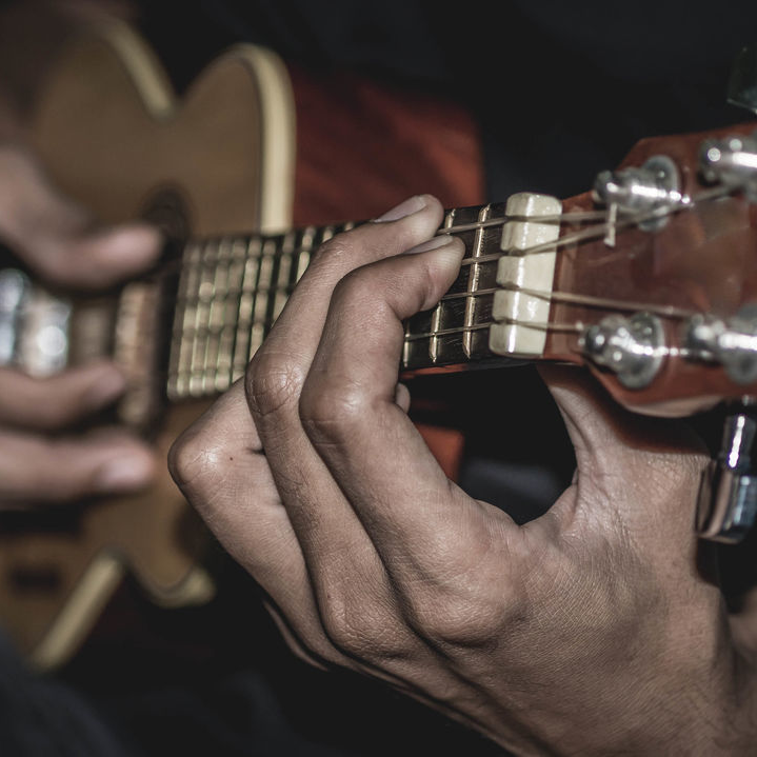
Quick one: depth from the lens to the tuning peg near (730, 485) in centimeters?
28.6 centimeters.
